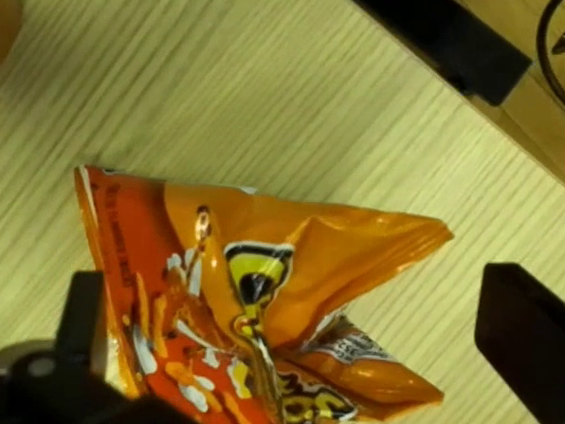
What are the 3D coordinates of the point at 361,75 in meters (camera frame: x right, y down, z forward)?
(0.027, -0.048, 0.254)

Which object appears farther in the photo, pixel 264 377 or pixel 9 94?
pixel 9 94

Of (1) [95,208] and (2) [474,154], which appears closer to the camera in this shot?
(1) [95,208]

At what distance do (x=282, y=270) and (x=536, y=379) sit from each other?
70mm

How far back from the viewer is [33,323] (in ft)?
0.802

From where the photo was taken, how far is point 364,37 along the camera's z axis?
252 millimetres

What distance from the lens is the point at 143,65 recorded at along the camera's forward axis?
23.9 centimetres

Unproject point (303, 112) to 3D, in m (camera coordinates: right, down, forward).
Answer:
(0.007, -0.035, 0.252)

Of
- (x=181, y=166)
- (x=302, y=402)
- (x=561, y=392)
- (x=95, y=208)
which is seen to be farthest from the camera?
(x=181, y=166)

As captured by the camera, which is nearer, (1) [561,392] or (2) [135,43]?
(1) [561,392]

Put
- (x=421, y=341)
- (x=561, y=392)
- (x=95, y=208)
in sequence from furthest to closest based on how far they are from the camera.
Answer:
1. (x=421, y=341)
2. (x=95, y=208)
3. (x=561, y=392)

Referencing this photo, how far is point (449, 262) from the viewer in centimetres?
27.1

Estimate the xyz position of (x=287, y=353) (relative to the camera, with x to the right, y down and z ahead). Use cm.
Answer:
(0.1, 4.5, 22.4)

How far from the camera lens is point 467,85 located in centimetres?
95.9

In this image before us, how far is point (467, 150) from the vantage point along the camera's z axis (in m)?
0.266

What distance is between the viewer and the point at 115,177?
0.750 ft

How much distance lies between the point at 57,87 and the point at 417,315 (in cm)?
15.7

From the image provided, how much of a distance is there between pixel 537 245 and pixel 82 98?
17.5 centimetres

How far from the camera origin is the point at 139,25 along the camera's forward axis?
0.236m

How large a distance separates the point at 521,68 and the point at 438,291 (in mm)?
759

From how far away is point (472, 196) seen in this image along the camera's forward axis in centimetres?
26.9

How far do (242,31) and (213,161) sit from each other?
0.152ft

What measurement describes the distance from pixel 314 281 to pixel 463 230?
0.088 meters
